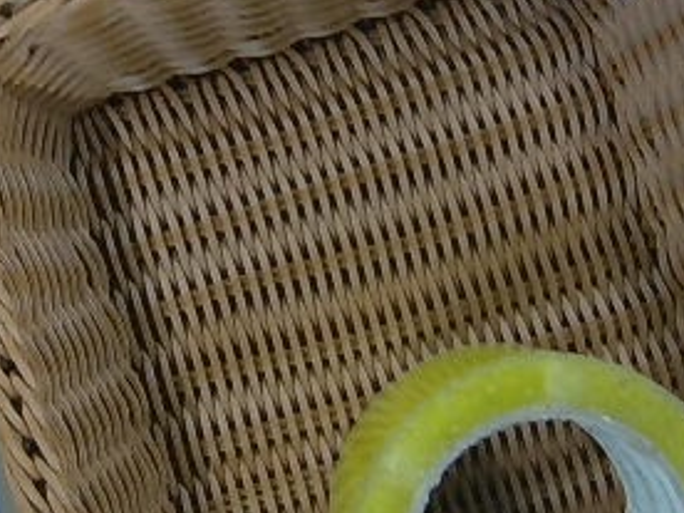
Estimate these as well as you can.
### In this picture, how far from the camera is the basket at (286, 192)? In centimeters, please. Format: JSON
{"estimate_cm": 36.9}

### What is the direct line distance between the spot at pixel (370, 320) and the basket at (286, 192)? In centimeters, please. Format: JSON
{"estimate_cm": 4.9}

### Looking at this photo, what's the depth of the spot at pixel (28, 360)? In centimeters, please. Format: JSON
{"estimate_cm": 31.3}

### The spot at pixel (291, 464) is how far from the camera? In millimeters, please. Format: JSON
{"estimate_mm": 370}

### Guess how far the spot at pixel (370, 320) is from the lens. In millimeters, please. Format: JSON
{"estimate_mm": 375}

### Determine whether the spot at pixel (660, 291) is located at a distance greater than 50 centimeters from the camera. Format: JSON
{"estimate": false}

